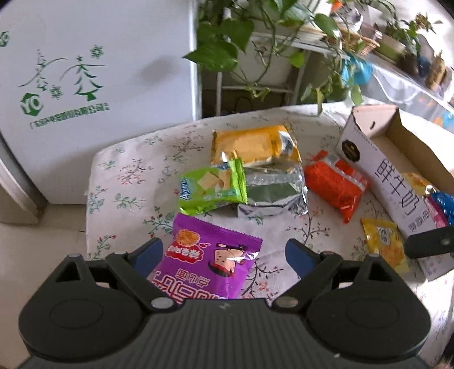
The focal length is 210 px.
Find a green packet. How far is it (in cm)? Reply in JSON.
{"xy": [207, 188], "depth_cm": 23.6}
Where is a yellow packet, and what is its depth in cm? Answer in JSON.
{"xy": [256, 146], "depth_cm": 27.0}
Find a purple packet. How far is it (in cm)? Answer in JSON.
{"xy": [208, 260], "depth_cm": 17.6}
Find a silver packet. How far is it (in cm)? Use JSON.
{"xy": [276, 188], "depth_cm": 23.2}
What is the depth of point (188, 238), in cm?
19.3
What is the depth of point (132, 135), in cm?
36.9
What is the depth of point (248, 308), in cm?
5.6
